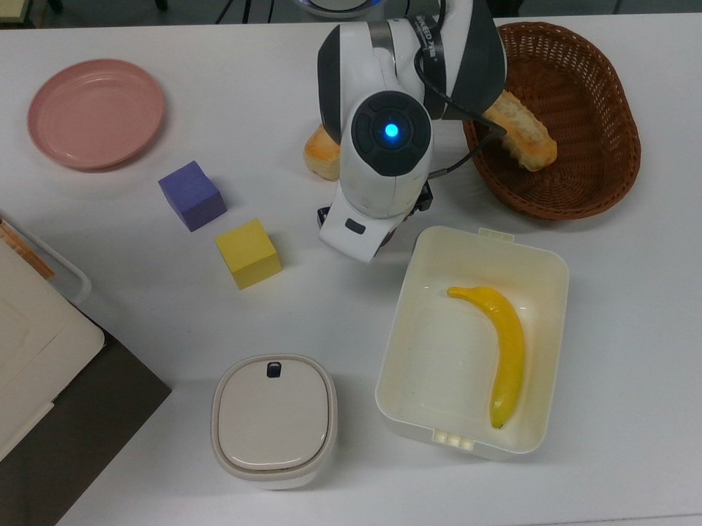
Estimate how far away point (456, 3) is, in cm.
61.3
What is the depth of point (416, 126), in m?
0.549
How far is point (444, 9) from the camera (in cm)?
64.0
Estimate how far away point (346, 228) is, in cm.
68.0
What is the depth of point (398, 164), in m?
0.551
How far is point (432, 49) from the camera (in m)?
0.592
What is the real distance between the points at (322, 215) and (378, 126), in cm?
25.5
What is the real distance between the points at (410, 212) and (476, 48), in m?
0.284
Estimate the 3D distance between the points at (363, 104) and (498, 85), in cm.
14.9
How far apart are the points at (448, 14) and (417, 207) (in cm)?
28.6
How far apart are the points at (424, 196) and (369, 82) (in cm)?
25.2
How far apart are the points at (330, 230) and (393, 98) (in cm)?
18.2
